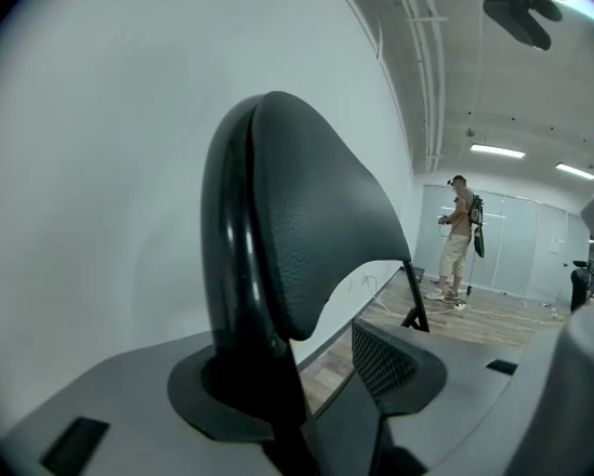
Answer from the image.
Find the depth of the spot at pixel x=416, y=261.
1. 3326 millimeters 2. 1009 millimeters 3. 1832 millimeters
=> 1
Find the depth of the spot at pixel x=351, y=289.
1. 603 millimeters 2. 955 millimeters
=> 2
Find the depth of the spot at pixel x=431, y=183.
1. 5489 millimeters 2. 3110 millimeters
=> 2
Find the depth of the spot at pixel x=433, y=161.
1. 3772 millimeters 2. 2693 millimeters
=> 2
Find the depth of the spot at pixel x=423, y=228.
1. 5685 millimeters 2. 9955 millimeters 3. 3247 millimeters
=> 3
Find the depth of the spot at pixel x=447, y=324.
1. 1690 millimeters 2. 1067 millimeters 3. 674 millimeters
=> 2
